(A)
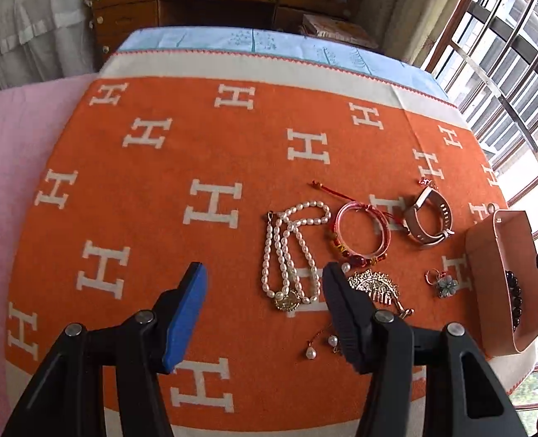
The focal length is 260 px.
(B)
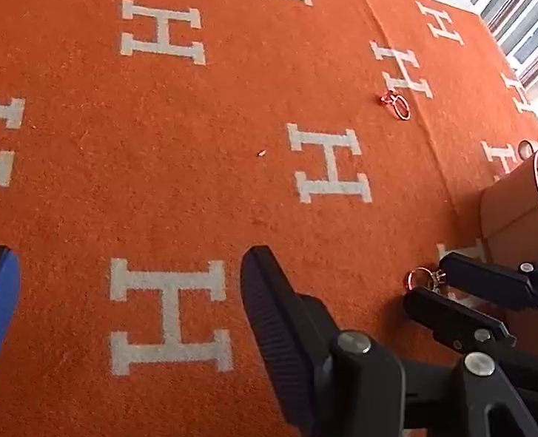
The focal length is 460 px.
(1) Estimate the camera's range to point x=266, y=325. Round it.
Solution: 4 in
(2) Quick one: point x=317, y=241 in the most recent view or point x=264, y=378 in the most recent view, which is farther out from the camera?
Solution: point x=317, y=241 in the most recent view
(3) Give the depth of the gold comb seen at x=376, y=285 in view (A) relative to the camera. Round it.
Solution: 8 in
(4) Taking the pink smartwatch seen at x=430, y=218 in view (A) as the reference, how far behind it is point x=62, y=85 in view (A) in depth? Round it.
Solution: 7 in
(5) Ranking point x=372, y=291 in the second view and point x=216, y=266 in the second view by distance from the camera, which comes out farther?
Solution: point x=372, y=291 in the second view
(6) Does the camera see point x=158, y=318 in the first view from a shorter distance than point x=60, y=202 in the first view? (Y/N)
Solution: Y
